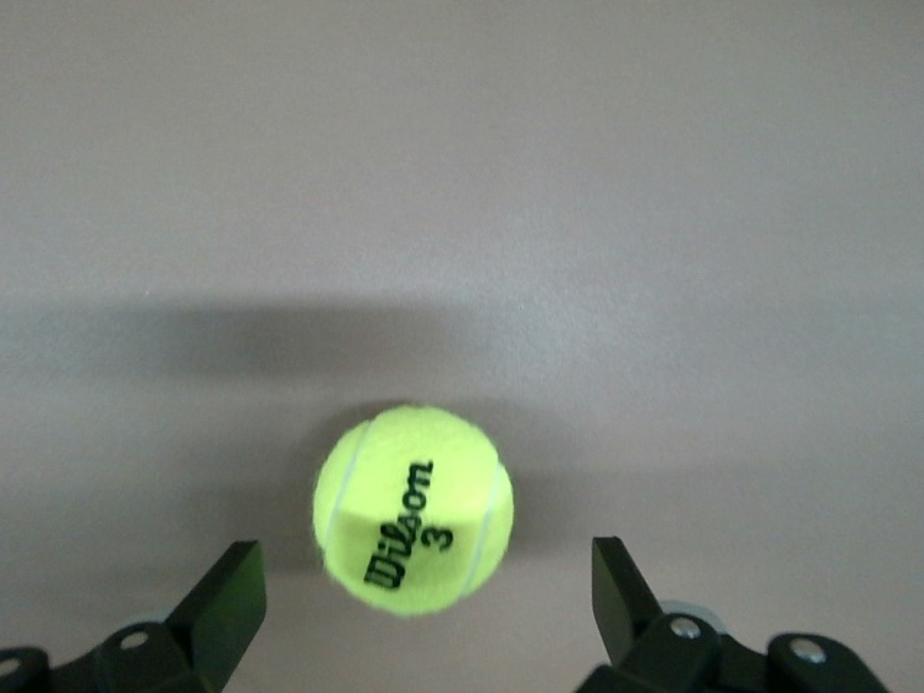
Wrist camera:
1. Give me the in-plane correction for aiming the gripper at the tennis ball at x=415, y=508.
Left 0.4 cm / up 1.3 cm.
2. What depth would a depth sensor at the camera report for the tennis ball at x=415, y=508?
16.2 cm.
